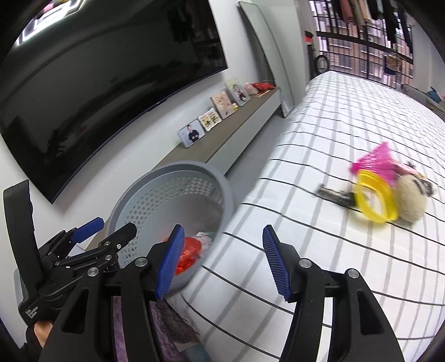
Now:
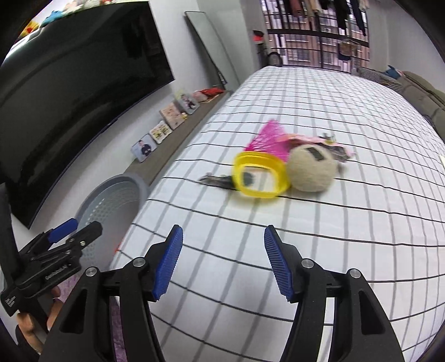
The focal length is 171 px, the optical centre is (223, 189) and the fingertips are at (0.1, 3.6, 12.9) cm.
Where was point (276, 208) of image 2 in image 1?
[385, 234]
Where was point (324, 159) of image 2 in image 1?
[423, 193]
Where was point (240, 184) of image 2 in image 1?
[363, 205]
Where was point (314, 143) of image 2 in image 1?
[412, 174]
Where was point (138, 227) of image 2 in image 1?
[239, 241]
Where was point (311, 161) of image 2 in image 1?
[417, 195]
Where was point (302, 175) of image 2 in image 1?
[411, 206]
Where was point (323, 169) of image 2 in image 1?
[423, 203]
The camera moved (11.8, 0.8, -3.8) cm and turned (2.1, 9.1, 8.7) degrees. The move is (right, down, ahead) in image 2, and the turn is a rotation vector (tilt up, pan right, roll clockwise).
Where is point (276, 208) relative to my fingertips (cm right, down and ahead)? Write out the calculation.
Match in image 1: (385, 234)
Lens distortion: too large to triangulate
Depth ≈ 19.7 cm
Right of the camera ≈ 6.3 cm
Down from the camera ≈ 2.2 cm
Offset = (right, down, depth) − fingertips = (6.3, 2.2, 19.7) − (0.1, 3.6, 12.9) = (6.2, -1.4, 6.8) cm
Between the fingers? no
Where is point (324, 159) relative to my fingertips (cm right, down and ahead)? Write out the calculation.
Match in image 1: (423, 193)
Lens distortion: too large to triangulate
Depth ≈ 17.9 cm
Right of the camera ≈ 12.3 cm
Down from the camera ≈ -3.7 cm
Offset = (right, down, depth) − fingertips = (12.3, -3.7, 17.9) − (0.1, 3.6, 12.9) = (12.2, -7.3, 5.0) cm
Between the fingers? no
